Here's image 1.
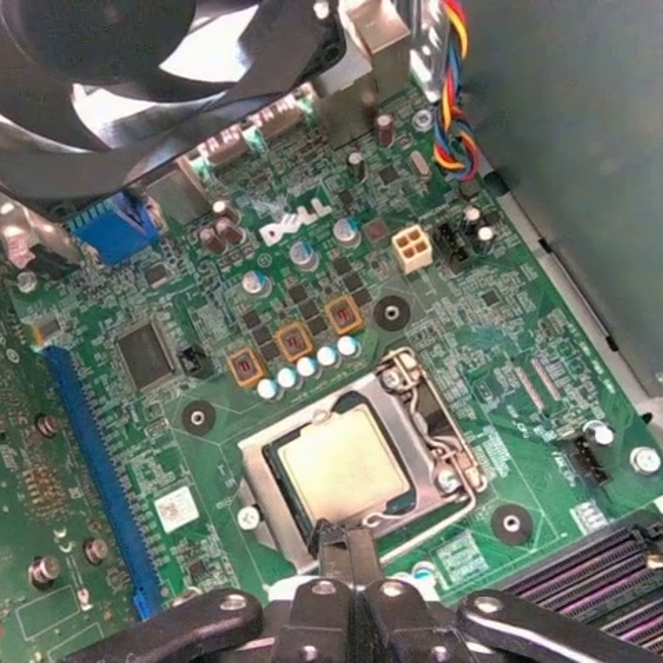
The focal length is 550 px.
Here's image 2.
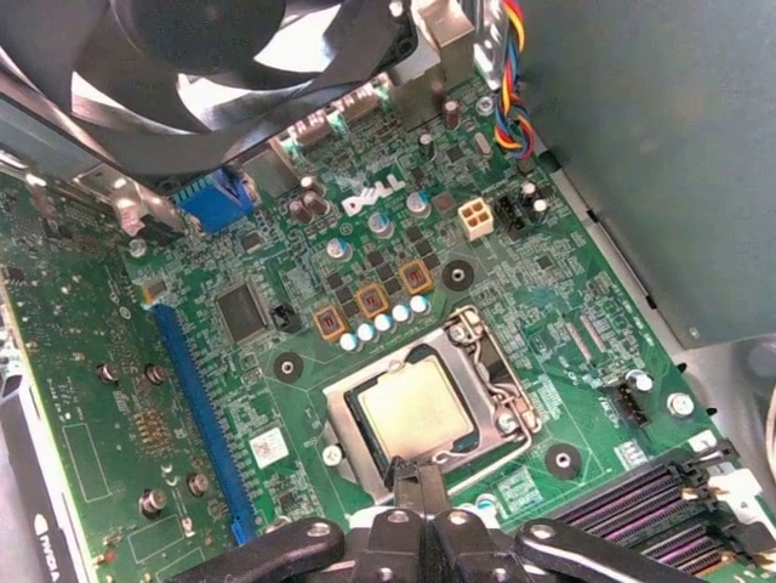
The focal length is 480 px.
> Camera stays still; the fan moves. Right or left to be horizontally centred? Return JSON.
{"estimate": "right"}
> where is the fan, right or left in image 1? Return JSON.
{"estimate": "left"}
